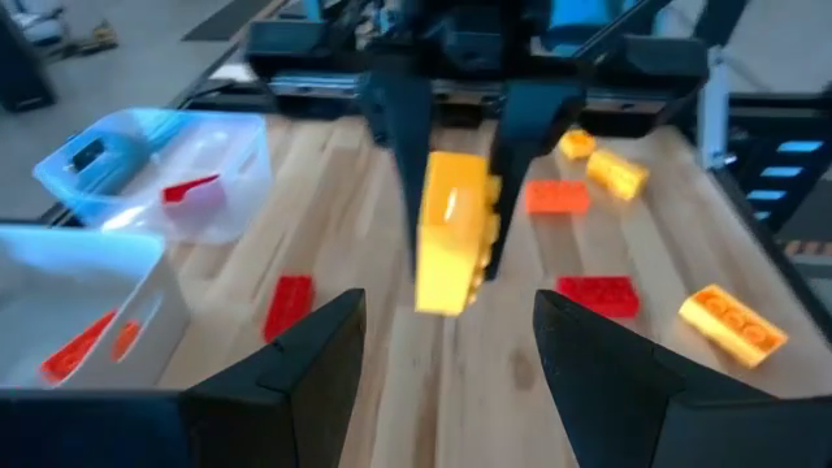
Prompt: how far between the small yellow-orange studded plastic brick at (x=711, y=311) and the red block at (x=605, y=294)
Response: 3.3 in

Prompt: Is the small yellow-orange studded plastic brick at (x=711, y=311)'s width under 2 in?
Response: Yes

Prompt: Please report the distance between the lens and the white plastic bin at (x=79, y=273).
Response: 14.5 in

